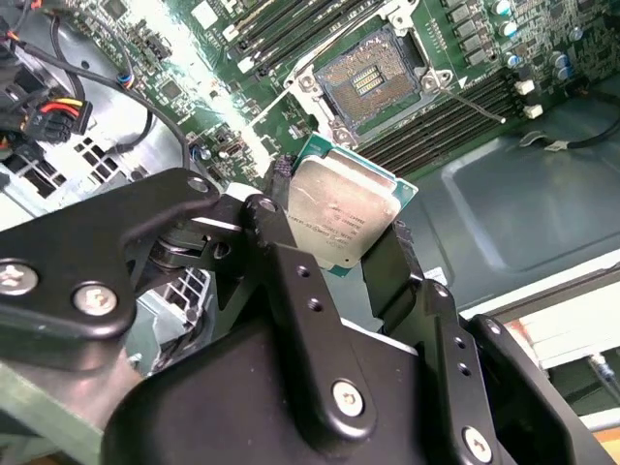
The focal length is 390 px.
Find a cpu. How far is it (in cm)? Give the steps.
Pixel: (344, 218)
Edge pixels: (289, 181), (381, 233)
Apparent size = sqrt((381 - 289)^2 + (233 - 181)^2) = 106 px
True size ≈ 4.3 cm
Distance = focal length * true size / apparent size = 390 * 4.3 / 106 = 15.8 cm
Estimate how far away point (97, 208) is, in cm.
8.1
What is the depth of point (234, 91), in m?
0.28
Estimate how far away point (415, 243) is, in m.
0.26
